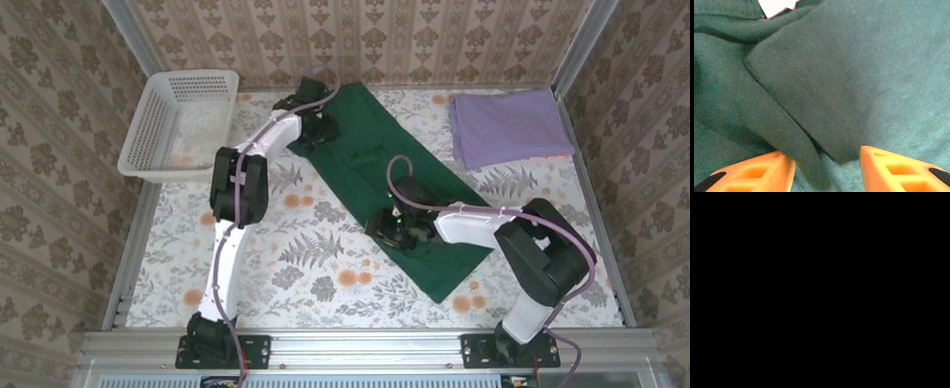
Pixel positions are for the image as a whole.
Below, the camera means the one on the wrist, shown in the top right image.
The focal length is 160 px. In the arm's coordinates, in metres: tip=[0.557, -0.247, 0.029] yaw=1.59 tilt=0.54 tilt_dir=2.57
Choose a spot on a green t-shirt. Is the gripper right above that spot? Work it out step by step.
Green t-shirt: pixel (854, 80)
Spot straight below the gripper: (826, 153)
Error right in the picture ~ 0.020 m
Error up in the picture ~ 0.044 m
Picture right, in the arm's axes = (cos(yaw), sin(yaw)) = (cos(1.59), sin(1.59)) = (-0.019, 1.000)
Picture up, in the arm's axes = (-sin(yaw), cos(yaw)) = (-1.000, -0.019)
Move = error right * picture right + error up * picture up = 0.020 * (-0.019, 1.000) + 0.044 * (-1.000, -0.019) = (-0.044, 0.019) m
New position = tip + move = (0.557, -0.247) + (-0.044, 0.019) = (0.513, -0.228) m
Length of the move = sqrt((-0.044)**2 + 0.019**2) = 0.048 m
Lined up (within 0.02 m)? 0.048 >= 0.02, so no
